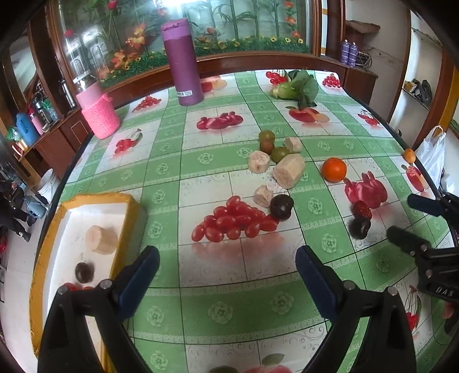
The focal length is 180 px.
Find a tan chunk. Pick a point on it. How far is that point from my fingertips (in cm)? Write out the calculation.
Where the fingertips would meet: pixel (226, 243), depth: about 13.1 cm
Tan chunk: pixel (287, 171), depth: about 18.7 cm
Ahead = object depth - fingertip depth = 18.7 - 13.1 = 5.6 cm
Right of the fingertips: about 6.8 cm
Down from the fingertips: about -6.4 cm
Straight-line distance = sqrt(ahead^2 + right^2 + down^2) = sqrt(5.6^2 + 6.8^2 + (-6.4)^2) = 10.9 cm
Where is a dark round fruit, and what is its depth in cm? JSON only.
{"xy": [359, 227], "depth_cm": 15.1}
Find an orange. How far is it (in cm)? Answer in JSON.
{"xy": [333, 167], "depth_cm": 19.2}
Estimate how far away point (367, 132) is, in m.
0.271
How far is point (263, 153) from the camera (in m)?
0.229
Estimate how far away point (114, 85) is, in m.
0.847
